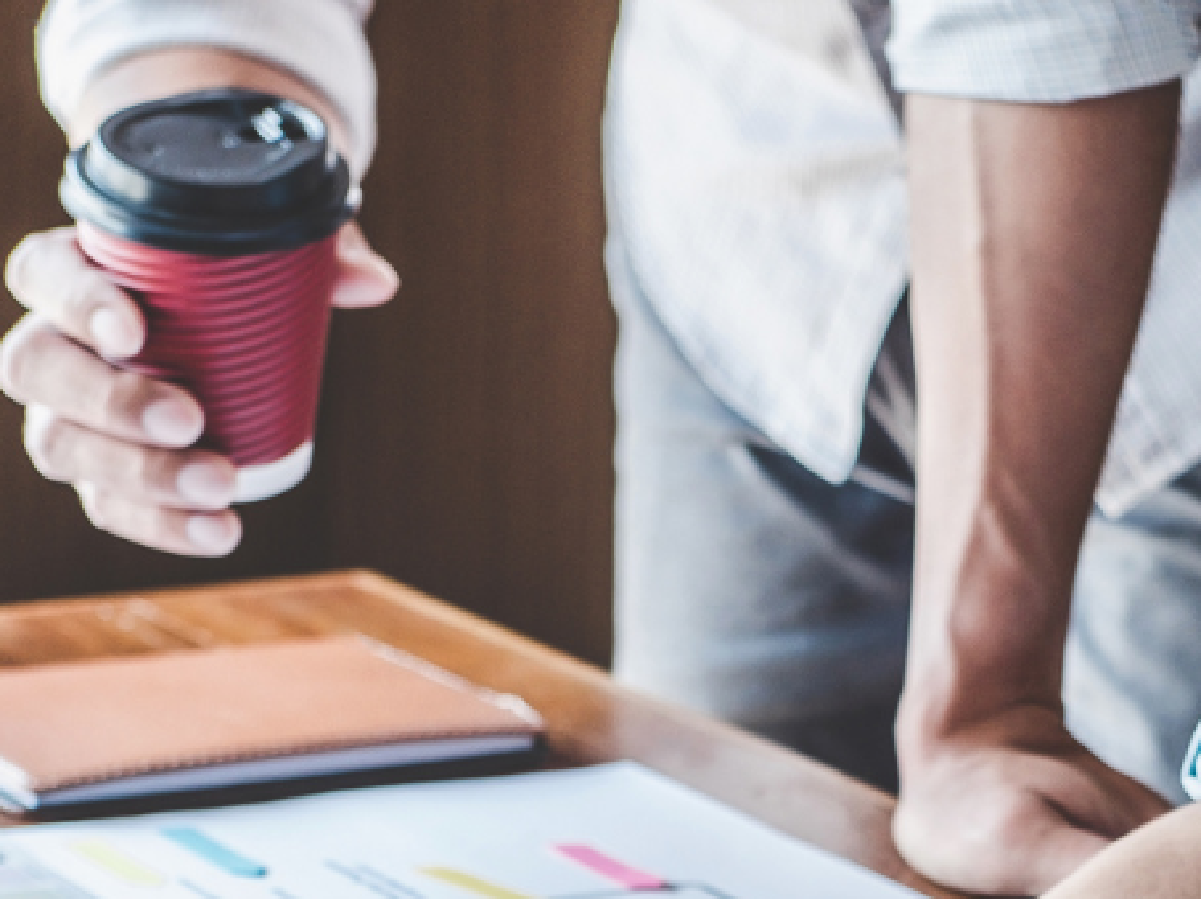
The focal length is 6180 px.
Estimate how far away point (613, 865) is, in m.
1.775
